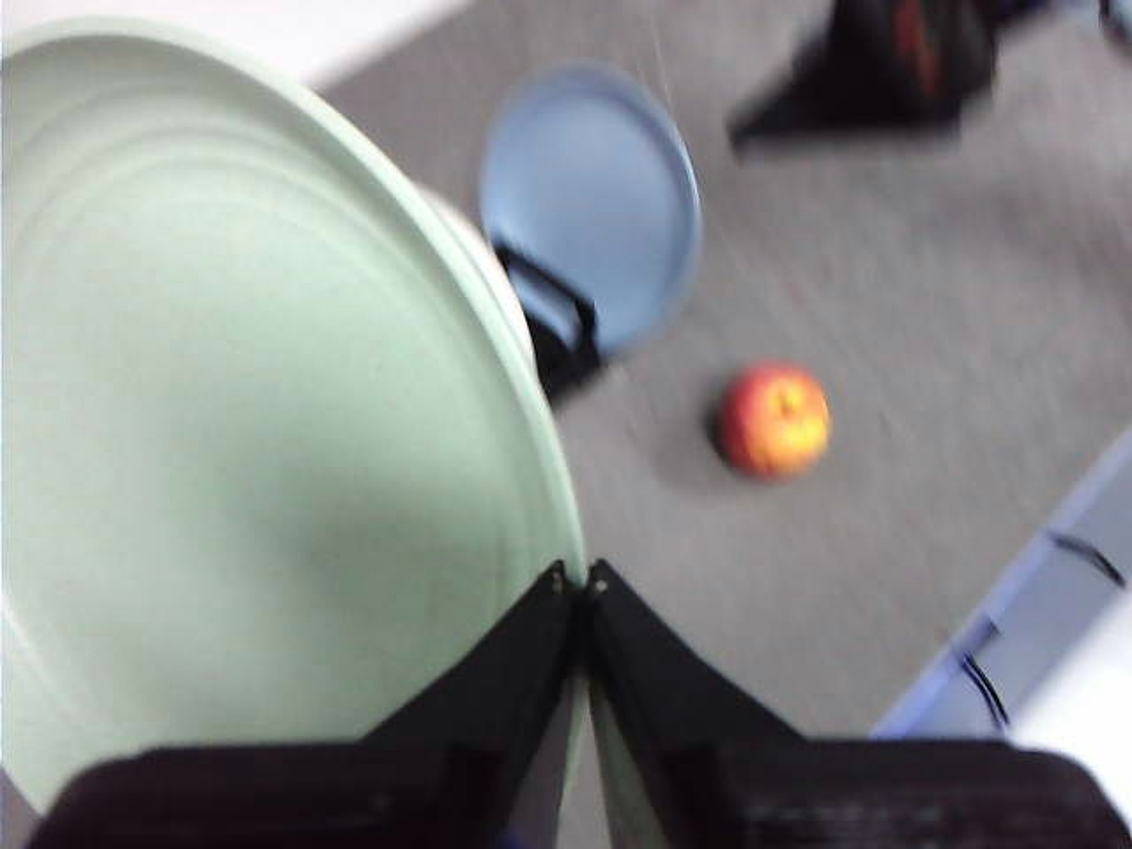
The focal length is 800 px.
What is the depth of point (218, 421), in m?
0.163
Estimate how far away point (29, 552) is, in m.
0.191
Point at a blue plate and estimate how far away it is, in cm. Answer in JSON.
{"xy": [588, 184], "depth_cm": 59.6}
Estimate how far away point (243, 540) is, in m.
0.172
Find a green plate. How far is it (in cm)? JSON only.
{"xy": [285, 469], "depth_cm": 16.2}
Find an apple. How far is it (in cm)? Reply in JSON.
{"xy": [775, 411], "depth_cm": 54.3}
